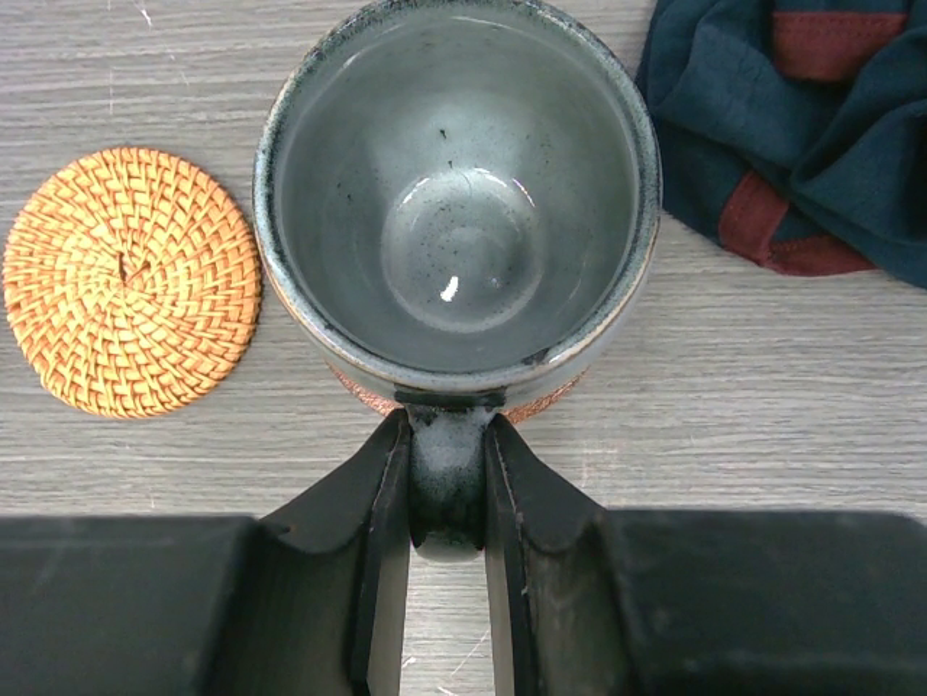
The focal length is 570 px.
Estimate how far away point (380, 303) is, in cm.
12.9
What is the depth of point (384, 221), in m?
0.133
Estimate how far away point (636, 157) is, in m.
0.108
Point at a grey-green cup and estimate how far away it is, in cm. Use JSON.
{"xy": [458, 163], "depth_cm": 13.2}
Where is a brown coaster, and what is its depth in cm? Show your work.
Location: (133, 267)
Endpoints: (72, 163), (191, 400)
Apparent span = √((191 - 72)² + (400 - 163)²) = 265 px
True span ≈ 9.8 cm
Distance from the camera = focal length × true span / apparent span = 570 × 9.8 / 265 = 21.1 cm
